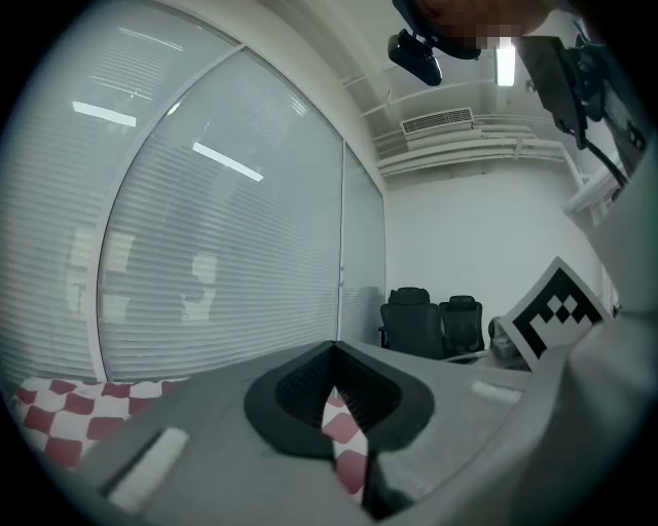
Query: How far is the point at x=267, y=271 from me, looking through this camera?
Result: 58.0 centimeters
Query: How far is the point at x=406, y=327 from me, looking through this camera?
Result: 107.8 centimeters
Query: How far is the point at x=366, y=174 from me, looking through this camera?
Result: 154.2 centimeters
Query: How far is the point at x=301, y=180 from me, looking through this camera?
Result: 74.4 centimeters
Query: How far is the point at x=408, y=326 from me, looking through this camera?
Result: 107.8 centimeters
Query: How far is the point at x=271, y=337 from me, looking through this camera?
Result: 57.0 centimeters
